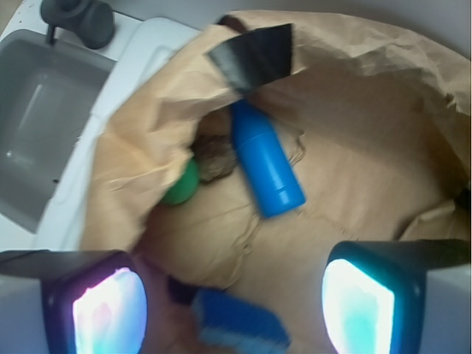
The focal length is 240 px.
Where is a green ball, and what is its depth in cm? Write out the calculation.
Location: (181, 188)
Edge pixels: (171, 204), (198, 168)
Size in the image = √((198 − 171)² + (204 − 168)²) = 45 px
True size ≈ 3.3 cm
Depth = focal length × true size / size in the image = 240 × 3.3 / 45 = 17.6 cm
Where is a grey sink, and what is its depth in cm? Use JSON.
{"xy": [37, 118], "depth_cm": 27.8}
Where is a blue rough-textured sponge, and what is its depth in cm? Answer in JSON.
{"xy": [240, 321], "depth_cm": 16.3}
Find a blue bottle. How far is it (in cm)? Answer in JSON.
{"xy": [265, 161], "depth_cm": 16.8}
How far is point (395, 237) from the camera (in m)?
0.19
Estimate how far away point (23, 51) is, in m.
0.26
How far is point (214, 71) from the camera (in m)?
0.09
